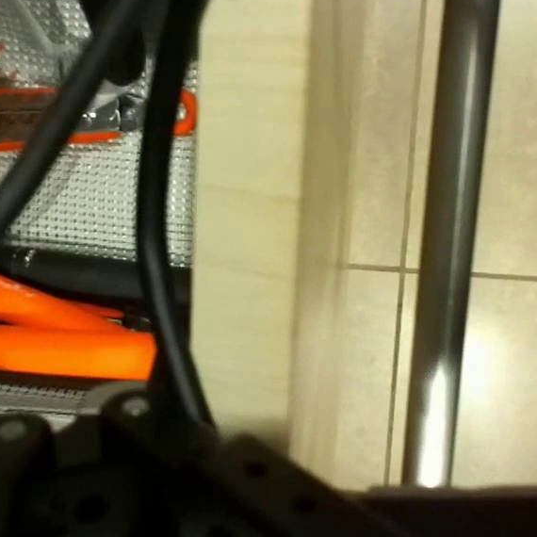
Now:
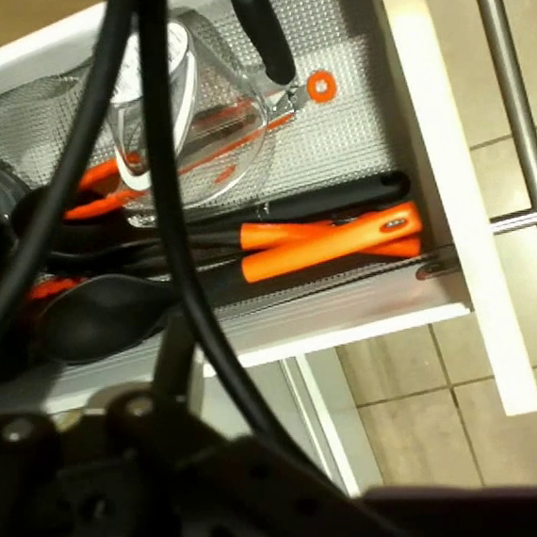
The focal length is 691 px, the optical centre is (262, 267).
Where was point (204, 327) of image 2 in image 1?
moved
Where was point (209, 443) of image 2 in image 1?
on the gripper
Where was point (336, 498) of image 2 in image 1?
on the gripper
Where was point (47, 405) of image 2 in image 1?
out of view
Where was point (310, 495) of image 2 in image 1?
on the gripper
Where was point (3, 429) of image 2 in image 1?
on the gripper
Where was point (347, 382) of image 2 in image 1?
hidden
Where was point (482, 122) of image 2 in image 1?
out of view
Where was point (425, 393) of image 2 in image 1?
out of view
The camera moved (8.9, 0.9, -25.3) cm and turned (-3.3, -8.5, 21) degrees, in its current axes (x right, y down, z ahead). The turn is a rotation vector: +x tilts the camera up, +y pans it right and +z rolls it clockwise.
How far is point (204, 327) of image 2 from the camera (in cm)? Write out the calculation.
Same point in image 1: it moved, so can't triangulate
Estimated depth: about 14.5 cm
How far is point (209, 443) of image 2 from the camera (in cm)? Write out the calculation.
Same point in image 1: it moves with the camera, so can't triangulate
Estimated depth: about 10.1 cm
